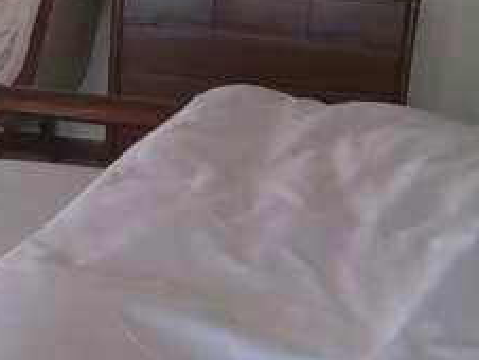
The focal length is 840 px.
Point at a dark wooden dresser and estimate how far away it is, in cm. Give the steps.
Pixel: (193, 28)
Opposite edges: (113, 33), (414, 35)
Span in the image = sqrt((414 - 113)**2 + (35 - 33)**2) = 301 px
True span ~ 113.2 cm
Distance = focal length * true span / span in the image = 840 * 113.2 / 301 = 315.9 cm
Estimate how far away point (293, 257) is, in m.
0.71
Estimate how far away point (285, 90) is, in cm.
319.2
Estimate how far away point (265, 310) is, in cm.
60.2
